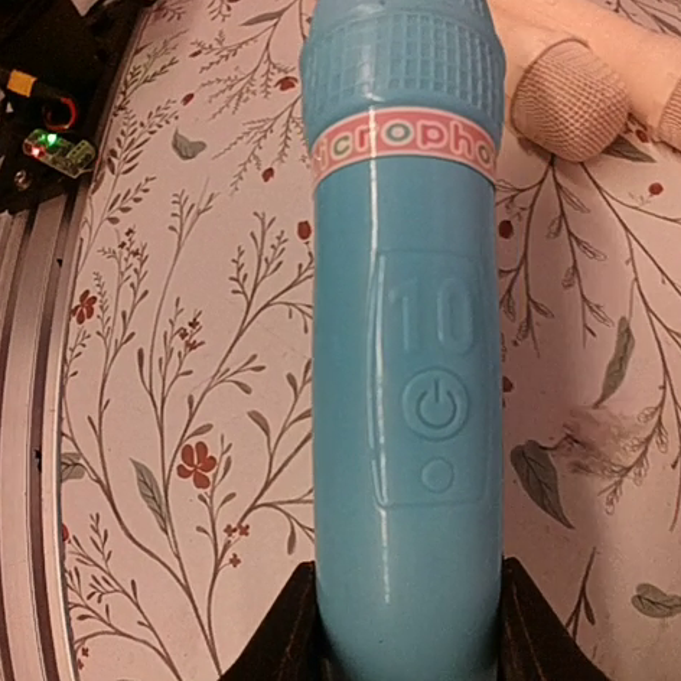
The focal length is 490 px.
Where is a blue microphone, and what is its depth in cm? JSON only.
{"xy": [403, 64], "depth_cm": 7.8}
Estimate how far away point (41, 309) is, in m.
0.187
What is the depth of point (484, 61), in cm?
8.4
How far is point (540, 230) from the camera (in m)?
0.181
